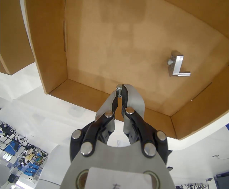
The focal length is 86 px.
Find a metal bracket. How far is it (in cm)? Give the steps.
Location: (177, 66)
Edges: (177, 51), (179, 76)
Size in the image = √((179 - 177)² + (76 - 51)²) = 25 px
Physical size ≈ 4.4 cm
Distance from the camera = focal length × physical size / size in the image = 86 × 4.4 / 25 = 15.1 cm
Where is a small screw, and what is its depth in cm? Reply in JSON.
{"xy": [119, 89], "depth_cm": 12.8}
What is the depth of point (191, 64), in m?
0.155
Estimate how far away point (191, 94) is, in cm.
19.0
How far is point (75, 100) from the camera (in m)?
0.181
